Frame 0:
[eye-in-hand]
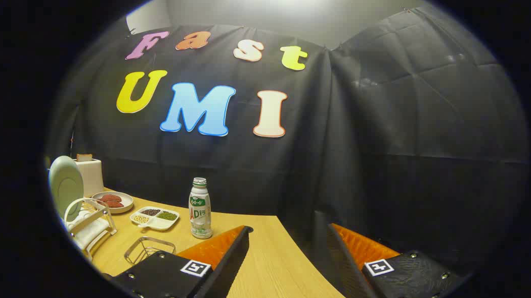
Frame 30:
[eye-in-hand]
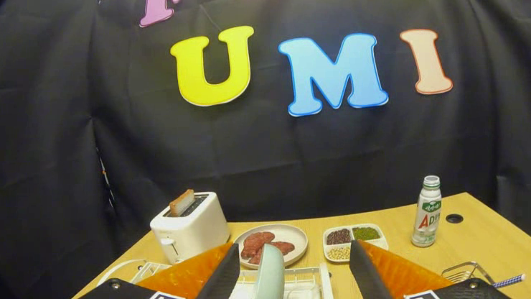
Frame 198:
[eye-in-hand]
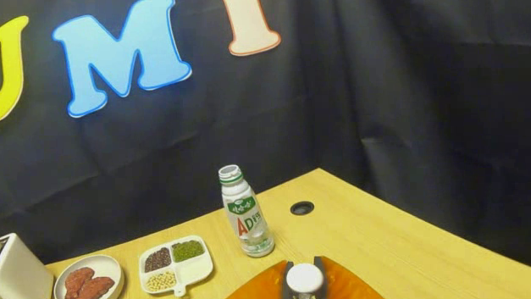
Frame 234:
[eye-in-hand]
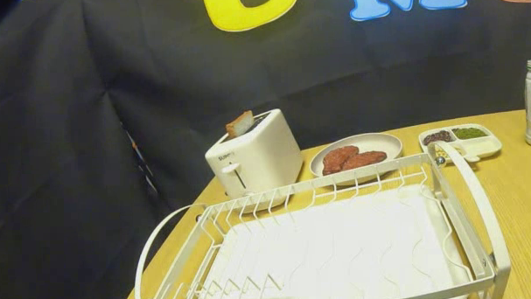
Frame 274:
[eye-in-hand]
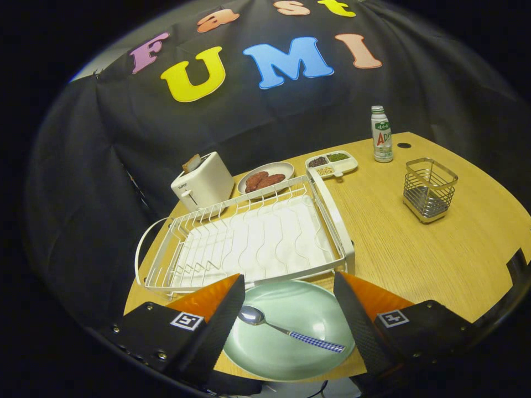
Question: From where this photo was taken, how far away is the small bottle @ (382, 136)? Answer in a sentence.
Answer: From where the picture was taken, the small bottle @ (382, 136) is about 38.9 centimetres away.

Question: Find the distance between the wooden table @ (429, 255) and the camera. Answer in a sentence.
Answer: The camera is separated from the wooden table @ (429, 255) by 17.0 centimetres.

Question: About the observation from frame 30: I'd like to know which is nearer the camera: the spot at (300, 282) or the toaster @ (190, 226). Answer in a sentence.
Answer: Comparing how far the spot at (300, 282) and the toaster @ (190, 226) are from the camera, the nearer is the spot at (300, 282).

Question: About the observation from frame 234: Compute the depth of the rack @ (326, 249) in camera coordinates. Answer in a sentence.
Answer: As far as I can tell, the rack @ (326, 249) is 34.8 centimetres from the camera.

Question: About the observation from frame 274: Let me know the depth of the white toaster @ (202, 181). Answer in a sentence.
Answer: The distance between the lens and the white toaster @ (202, 181) is 47.6 centimetres.

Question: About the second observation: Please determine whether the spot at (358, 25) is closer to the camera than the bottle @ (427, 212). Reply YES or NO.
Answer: NO

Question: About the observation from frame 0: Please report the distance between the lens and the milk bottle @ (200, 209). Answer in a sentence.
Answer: Along the camera's viewing axis, the milk bottle @ (200, 209) is 38.9 centimetres out.

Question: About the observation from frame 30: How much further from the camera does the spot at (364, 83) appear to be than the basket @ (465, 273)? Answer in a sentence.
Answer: The depth of the spot at (364, 83) exceeds that of the basket @ (465, 273) by 48.9 centimetres.

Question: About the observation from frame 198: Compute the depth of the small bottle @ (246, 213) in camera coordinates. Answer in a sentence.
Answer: From where the picture was taken, the small bottle @ (246, 213) is about 41.9 centimetres away.

